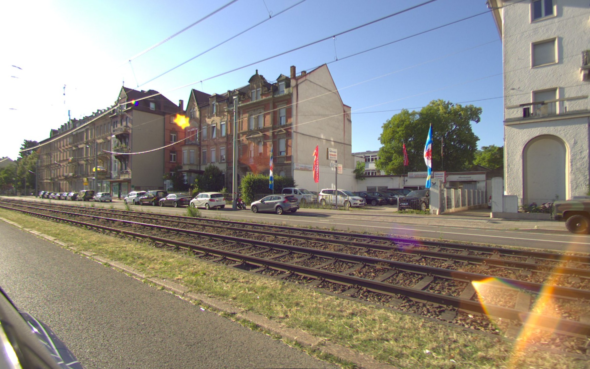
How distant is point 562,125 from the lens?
1772 centimetres

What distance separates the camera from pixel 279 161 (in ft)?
123

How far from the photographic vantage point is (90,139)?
211ft

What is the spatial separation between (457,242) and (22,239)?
12.7 metres

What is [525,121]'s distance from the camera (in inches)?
738

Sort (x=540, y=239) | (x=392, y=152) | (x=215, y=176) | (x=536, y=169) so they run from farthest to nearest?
(x=392, y=152) → (x=215, y=176) → (x=536, y=169) → (x=540, y=239)

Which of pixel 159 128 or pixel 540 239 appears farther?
pixel 159 128

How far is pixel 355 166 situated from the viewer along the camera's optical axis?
157 feet

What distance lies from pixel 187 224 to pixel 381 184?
120 ft

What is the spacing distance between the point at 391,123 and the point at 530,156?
37.1 m

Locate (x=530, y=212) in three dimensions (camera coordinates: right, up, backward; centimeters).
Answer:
(1338, -156, -1710)

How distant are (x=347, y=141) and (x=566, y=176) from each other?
29.5 meters

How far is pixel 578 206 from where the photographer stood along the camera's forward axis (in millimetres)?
12424

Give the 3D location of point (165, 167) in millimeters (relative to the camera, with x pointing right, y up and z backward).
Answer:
(-22532, 2769, -55258)

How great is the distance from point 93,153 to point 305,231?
218 ft

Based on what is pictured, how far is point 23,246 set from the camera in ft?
25.9

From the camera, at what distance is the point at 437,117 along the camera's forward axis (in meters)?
53.1

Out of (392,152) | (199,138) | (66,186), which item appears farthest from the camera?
(66,186)

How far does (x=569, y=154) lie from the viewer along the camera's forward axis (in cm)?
1762

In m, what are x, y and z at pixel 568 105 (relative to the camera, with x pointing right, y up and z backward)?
(15.92, 4.33, -17.56)

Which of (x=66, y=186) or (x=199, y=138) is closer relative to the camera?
(x=199, y=138)

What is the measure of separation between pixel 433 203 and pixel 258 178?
17.4 meters
